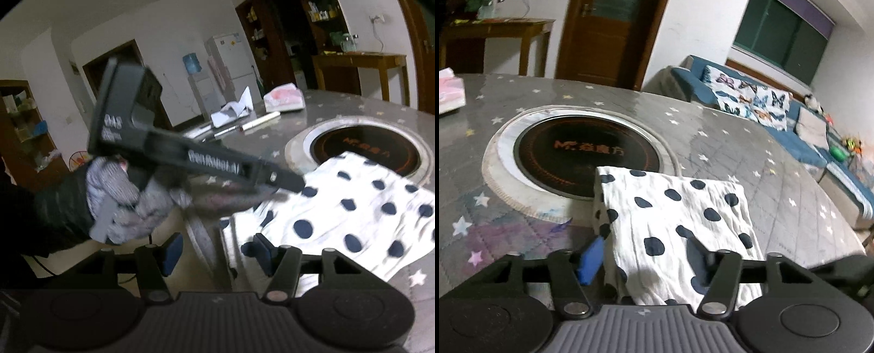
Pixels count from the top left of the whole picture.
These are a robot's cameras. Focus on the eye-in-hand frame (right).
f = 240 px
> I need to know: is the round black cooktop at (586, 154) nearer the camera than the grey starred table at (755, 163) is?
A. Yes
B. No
A. Yes
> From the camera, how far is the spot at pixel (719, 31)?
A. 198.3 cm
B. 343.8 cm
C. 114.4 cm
A. 198.3 cm
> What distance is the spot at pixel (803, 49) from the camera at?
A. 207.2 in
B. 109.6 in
B. 109.6 in
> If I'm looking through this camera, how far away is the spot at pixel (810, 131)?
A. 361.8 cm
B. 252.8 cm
B. 252.8 cm
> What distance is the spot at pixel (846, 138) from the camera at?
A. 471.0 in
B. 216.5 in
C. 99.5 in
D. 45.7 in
C. 99.5 in
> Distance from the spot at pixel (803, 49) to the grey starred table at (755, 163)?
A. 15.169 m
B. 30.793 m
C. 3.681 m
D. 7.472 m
C. 3.681 m
